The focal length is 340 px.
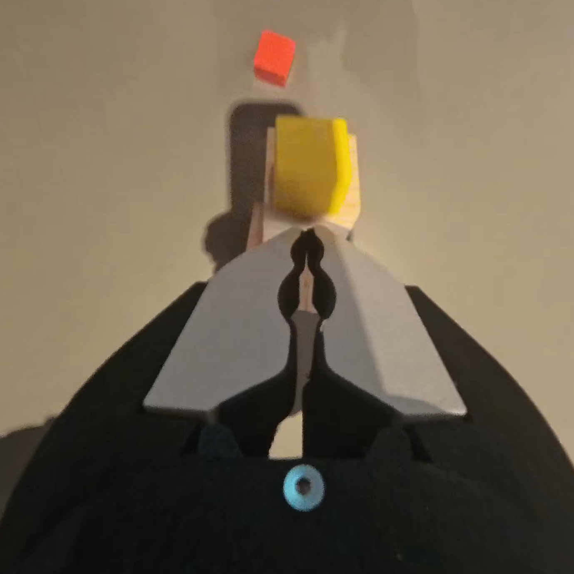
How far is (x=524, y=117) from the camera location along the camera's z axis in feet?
0.681

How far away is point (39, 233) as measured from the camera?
0.731 feet

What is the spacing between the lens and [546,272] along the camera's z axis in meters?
0.224

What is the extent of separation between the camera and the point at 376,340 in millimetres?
79

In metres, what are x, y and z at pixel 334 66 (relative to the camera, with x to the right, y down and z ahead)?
(0.031, -0.145, 0.204)

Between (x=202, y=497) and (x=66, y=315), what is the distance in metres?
0.222

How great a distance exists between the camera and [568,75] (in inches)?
7.97

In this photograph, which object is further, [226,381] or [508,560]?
[226,381]

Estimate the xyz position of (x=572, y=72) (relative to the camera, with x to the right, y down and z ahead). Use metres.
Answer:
(0.194, -0.146, 0.202)

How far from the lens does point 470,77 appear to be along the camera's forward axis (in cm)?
20.4

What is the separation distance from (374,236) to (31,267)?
224mm

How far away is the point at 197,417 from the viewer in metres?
0.066

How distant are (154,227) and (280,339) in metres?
0.173

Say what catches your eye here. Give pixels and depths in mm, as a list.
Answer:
- yellow cube (307, 167): 119 mm
- pale cube (352, 201): 135 mm
- small red cube (274, 58): 191 mm

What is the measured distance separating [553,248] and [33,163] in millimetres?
349

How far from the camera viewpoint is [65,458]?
0.061m

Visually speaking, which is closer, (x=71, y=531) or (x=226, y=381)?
(x=71, y=531)
